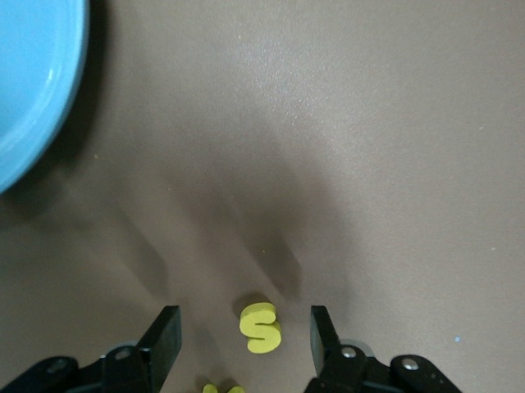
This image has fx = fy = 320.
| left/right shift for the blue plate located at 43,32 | left 8.4 centimeters |
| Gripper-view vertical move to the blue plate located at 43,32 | up |
